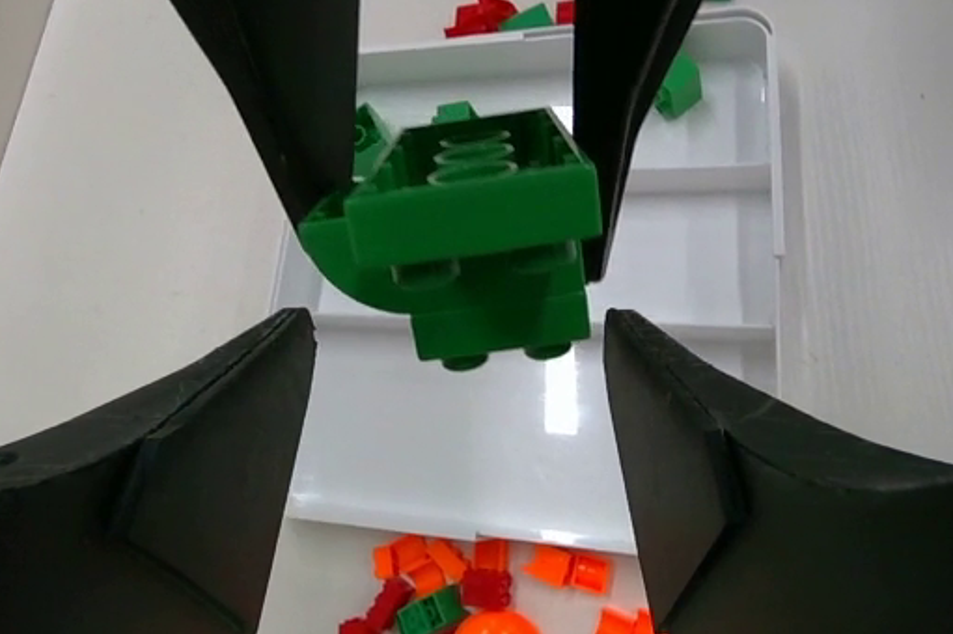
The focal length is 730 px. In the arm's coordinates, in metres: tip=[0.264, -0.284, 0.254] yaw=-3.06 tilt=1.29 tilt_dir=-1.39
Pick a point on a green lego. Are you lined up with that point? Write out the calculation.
Green lego: pixel (681, 90)
Spot straight below the gripper: (452, 324)
Offset right in the image ≈ 0.044 m
Offset up in the image ≈ 0.177 m
Image right, in the arm's axes = (cos(yaw), sin(yaw)) = (cos(-3.06), sin(-3.06)) = (-0.997, -0.082)
Image up, in the arm's axes = (-sin(yaw), cos(yaw)) = (0.082, -0.997)
Move = offset right × image right + offset up × image up = 0.044 × (-0.997, -0.082) + 0.177 × (0.082, -0.997) = (-0.029, -0.180) m
Target = tip + move = (0.264, -0.284) + (-0.029, -0.180) = (0.235, -0.464) m
Length of the move = √((-0.029)² + (-0.180)²) = 0.182 m
Lined up (within 0.02 m)? 0.182 ≥ 0.02, so no
